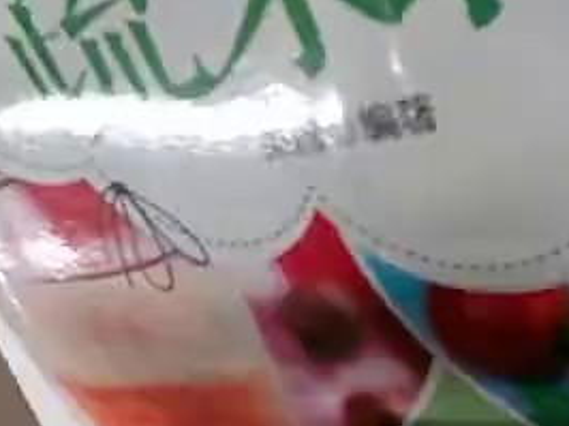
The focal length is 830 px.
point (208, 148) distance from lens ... 10.7 cm
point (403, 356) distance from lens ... 11.3 cm
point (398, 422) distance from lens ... 12.0 cm
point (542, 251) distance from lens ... 9.5 cm
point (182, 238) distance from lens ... 11.8 cm
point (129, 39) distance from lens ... 10.4 cm
